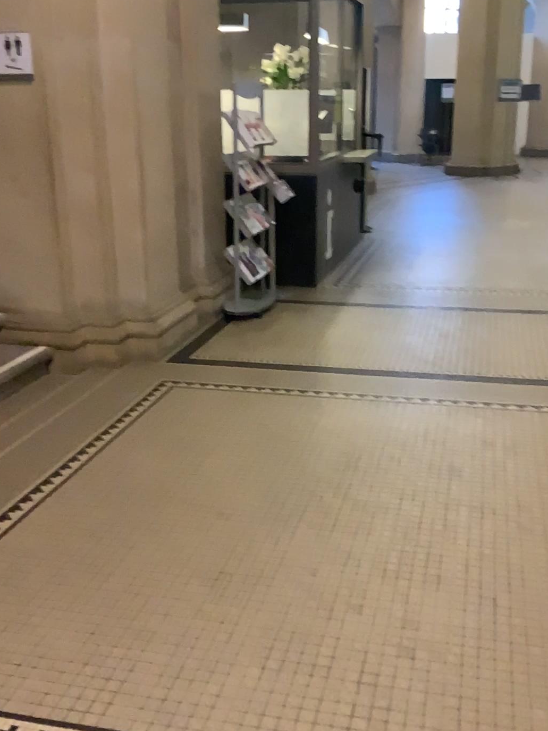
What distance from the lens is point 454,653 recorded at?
2.36 metres

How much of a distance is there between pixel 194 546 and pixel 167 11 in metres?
3.31

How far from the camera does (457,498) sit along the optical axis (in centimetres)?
329

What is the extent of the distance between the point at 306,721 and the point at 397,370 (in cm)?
290

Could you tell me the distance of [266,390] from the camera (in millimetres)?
4554

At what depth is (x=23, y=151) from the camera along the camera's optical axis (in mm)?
4675

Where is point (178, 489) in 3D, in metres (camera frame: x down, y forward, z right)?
(0.50, 3.38, -0.38)

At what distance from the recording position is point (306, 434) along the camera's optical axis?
395cm

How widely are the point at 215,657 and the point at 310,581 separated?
1.57ft

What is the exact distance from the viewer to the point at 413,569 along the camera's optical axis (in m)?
2.79

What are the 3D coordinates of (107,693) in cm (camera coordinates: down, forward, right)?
(85, 222, -43)

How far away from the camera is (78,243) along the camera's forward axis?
191 inches

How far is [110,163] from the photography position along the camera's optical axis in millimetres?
4836

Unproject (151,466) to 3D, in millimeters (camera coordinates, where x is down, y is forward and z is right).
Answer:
(427, 3603, -522)

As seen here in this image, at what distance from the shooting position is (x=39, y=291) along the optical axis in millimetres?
4891

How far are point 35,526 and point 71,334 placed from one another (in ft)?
6.61
